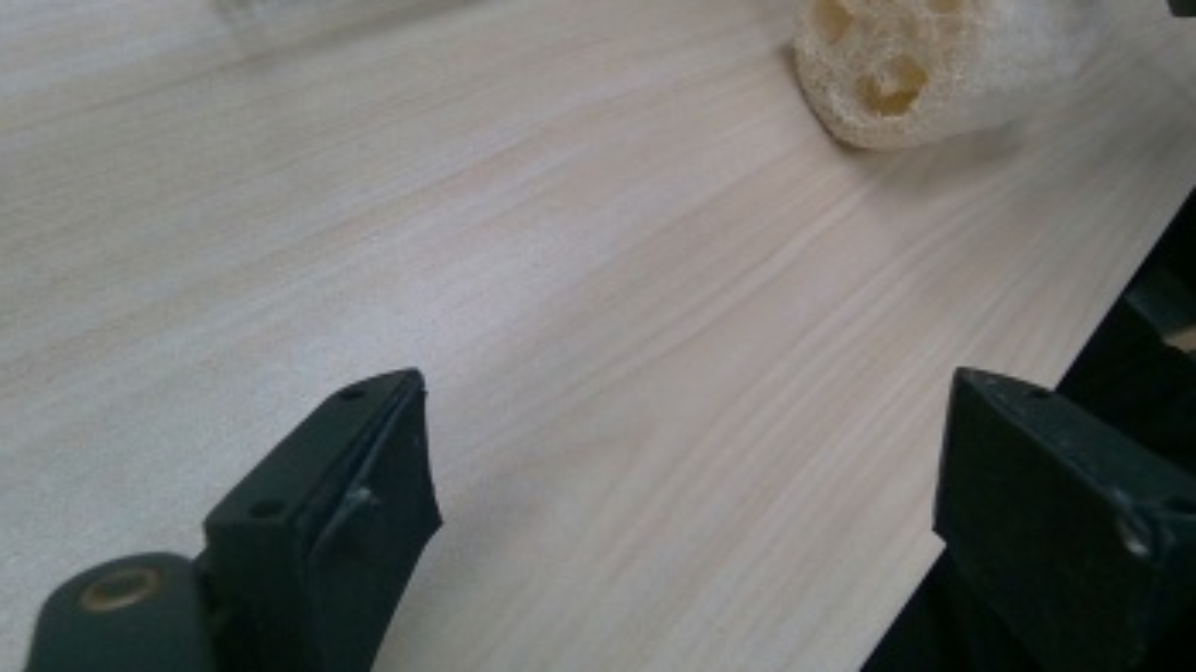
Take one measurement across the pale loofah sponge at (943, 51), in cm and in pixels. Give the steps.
Physical span ≈ 9.0 cm
Edge pixels: (796, 51), (1088, 51)
Span in pixels = 1088 - 796 = 292 px
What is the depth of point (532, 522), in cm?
15.1
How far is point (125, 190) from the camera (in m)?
0.145
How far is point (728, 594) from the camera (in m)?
0.161
